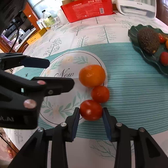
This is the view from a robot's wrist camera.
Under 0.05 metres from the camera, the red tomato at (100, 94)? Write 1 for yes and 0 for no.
0
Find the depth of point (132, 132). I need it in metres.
Estimated at 0.060 metres.
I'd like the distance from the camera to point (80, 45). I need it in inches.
It's 8.9 inches away.
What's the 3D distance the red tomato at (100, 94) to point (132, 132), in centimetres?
Somewhere around 7.0 centimetres.
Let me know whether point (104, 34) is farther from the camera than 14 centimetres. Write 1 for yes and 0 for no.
1
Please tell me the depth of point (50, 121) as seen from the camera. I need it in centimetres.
14.7 centimetres from the camera.
